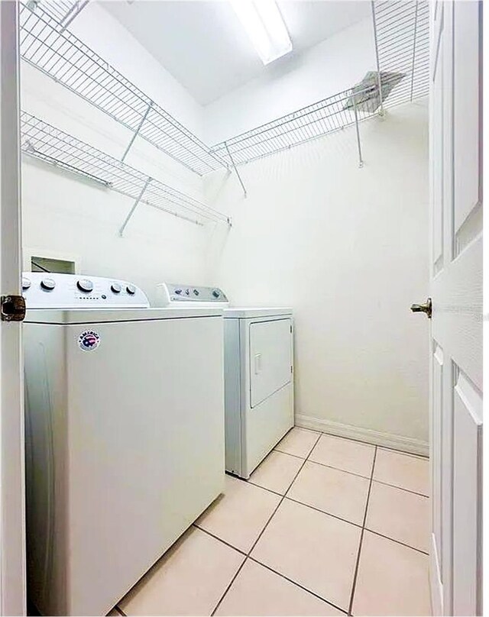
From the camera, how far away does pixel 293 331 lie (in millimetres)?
2051

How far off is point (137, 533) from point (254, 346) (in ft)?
2.99

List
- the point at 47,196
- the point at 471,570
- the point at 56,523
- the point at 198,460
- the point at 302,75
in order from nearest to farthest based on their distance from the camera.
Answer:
the point at 471,570
the point at 56,523
the point at 198,460
the point at 47,196
the point at 302,75

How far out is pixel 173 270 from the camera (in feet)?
7.06

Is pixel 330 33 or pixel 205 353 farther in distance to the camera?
pixel 330 33

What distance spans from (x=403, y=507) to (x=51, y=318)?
160 centimetres

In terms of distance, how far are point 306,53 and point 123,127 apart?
147 cm

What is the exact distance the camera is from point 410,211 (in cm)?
167

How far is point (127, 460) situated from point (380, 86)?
2177mm

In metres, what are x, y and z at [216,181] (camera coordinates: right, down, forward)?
(-0.25, -1.15, 2.42)

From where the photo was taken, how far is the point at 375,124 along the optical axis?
176 centimetres

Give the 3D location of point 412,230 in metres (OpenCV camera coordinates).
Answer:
(1.04, -0.48, 1.66)

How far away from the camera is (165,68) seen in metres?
2.09

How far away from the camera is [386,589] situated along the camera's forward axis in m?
0.87

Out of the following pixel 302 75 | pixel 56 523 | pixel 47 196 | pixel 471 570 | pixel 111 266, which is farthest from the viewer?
pixel 302 75

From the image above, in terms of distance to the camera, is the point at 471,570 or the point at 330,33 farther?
the point at 330,33

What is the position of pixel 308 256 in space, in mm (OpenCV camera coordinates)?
(475, -384, 2002)

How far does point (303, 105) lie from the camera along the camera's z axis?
2.03 m

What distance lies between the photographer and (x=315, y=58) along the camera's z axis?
6.53ft

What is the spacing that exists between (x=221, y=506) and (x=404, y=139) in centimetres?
231

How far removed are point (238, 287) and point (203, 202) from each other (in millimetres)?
866

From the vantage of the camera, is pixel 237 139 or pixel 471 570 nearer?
pixel 471 570
